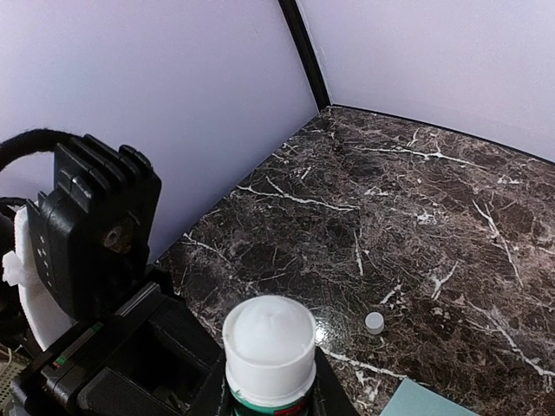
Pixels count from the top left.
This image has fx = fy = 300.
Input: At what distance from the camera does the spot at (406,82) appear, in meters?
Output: The spot at (406,82) appears at a camera distance of 0.575 m.
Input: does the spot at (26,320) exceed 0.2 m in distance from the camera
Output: No.
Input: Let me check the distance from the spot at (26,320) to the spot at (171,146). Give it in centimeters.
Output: Measured point to point, the spot at (26,320) and the spot at (171,146) are 51.5 cm apart.
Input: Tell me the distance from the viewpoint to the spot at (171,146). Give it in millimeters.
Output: Along the camera's viewing axis, the spot at (171,146) is 584 mm out.
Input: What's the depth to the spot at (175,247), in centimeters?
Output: The estimated depth of the spot at (175,247) from the camera is 60.9 cm.
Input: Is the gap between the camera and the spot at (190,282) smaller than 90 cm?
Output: Yes.
